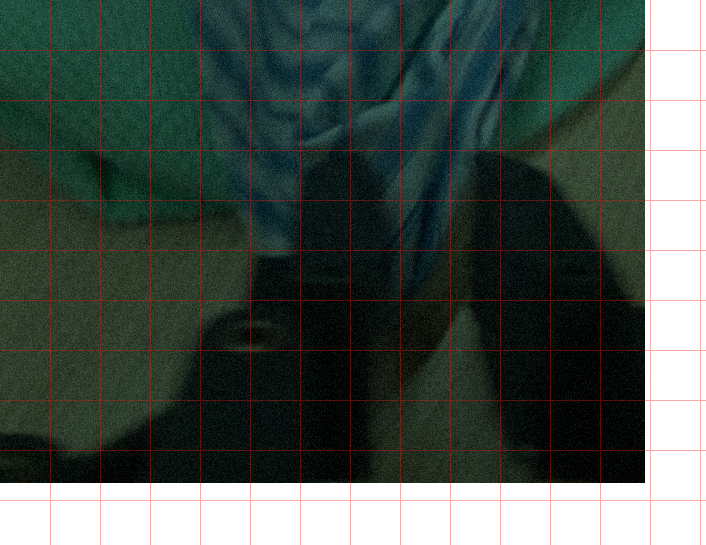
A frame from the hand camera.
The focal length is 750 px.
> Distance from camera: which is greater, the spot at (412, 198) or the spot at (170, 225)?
The spot at (170, 225).
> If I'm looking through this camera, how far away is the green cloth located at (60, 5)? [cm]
13.2 cm.
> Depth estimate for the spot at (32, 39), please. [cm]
13.0 cm.
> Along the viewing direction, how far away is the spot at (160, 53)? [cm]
12.2 cm.
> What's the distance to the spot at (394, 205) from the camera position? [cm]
10.1 cm.
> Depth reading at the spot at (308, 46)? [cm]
12.0 cm.
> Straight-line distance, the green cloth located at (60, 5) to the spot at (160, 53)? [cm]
2.5 cm.
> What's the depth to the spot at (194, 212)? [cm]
13.6 cm.
